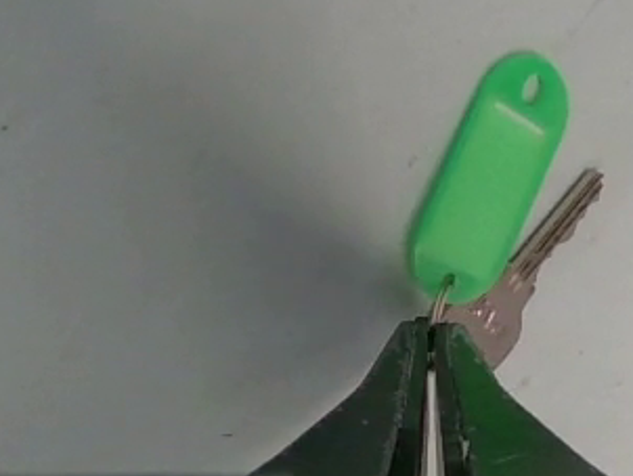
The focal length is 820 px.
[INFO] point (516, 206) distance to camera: 15.5 cm
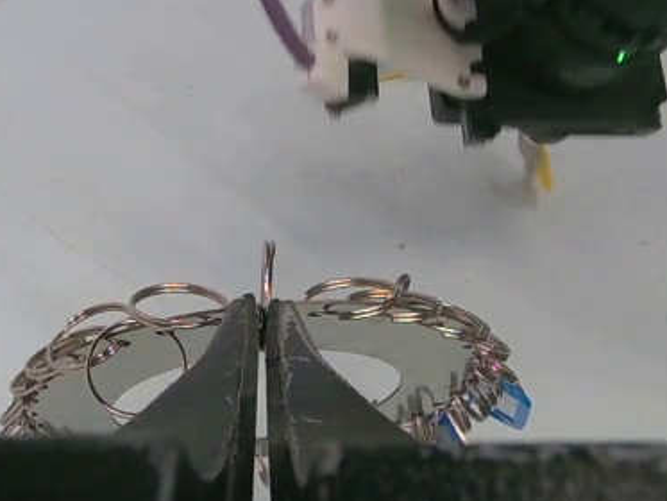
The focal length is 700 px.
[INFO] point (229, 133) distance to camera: 51.6 cm
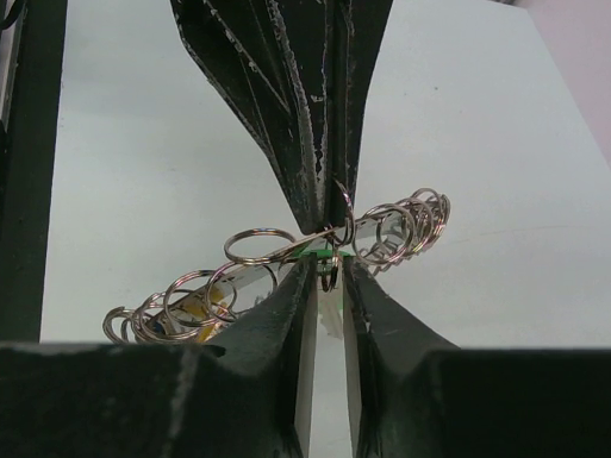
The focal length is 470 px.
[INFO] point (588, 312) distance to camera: 50.1 cm
